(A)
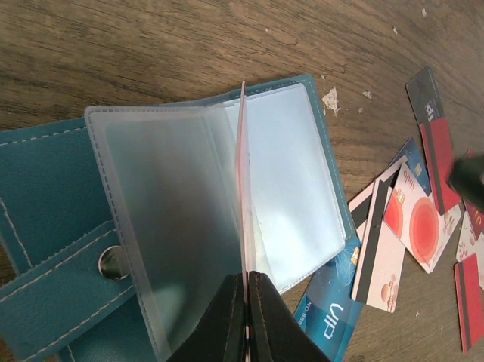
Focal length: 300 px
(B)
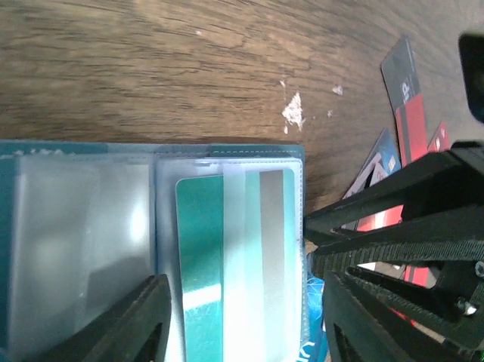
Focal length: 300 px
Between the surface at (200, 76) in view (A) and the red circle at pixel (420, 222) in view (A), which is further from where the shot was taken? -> the red circle at pixel (420, 222) in view (A)
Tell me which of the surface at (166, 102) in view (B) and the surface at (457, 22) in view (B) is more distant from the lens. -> the surface at (457, 22) in view (B)
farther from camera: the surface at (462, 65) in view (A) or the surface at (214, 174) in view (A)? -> the surface at (462, 65) in view (A)
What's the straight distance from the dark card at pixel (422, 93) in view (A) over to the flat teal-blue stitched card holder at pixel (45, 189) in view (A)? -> 11.4 inches
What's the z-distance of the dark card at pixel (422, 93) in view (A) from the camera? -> 10.3 inches
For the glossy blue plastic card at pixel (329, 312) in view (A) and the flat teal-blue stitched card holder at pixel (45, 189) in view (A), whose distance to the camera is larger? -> the glossy blue plastic card
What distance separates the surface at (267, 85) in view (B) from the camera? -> 5.3 inches
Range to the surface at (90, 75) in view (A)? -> 4.3 inches
